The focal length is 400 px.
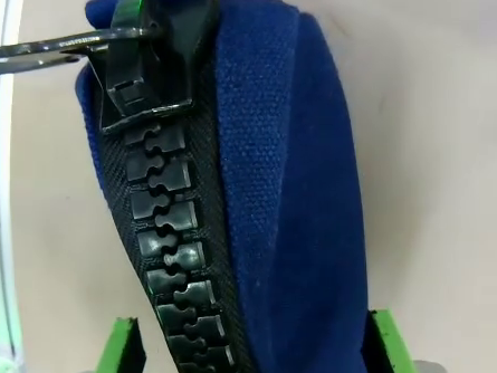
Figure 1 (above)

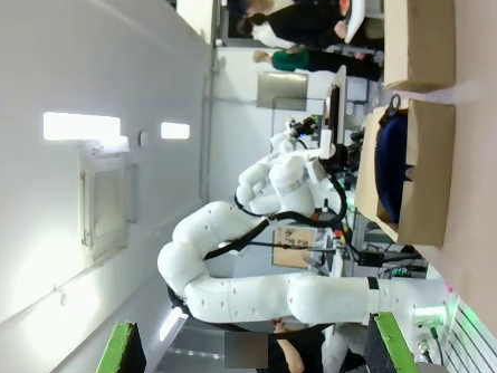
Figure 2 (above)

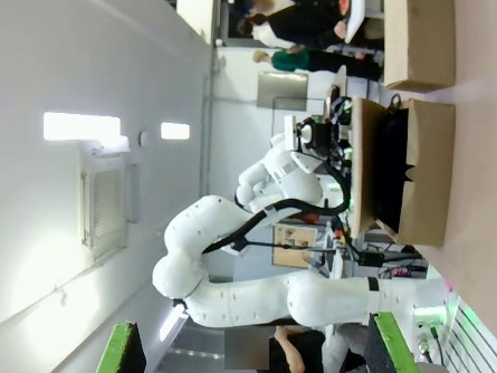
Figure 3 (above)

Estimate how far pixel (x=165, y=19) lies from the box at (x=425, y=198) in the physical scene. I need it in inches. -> 154.8 inches.
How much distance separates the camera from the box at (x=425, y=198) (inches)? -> 25.0 inches.
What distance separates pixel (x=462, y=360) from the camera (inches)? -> 29.0 inches.
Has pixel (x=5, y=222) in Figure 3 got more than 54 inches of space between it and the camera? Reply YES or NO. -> YES.
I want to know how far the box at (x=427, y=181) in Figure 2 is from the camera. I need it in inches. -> 24.9 inches.
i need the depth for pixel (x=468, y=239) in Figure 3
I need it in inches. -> 21.2 inches.
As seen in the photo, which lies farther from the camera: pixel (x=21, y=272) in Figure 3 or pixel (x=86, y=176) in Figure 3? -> Pixel (x=86, y=176) in Figure 3.
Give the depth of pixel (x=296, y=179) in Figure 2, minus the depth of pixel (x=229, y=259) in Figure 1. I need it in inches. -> 41.9 inches.
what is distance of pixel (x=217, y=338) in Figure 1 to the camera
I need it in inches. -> 3.3 inches.
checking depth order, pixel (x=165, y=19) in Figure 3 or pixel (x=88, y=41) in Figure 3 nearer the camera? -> Pixel (x=88, y=41) in Figure 3.
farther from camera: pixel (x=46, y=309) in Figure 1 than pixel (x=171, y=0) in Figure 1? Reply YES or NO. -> YES.
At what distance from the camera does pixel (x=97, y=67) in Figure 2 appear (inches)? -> 111.3 inches.
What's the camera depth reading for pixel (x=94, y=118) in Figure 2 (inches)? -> 112.6 inches.
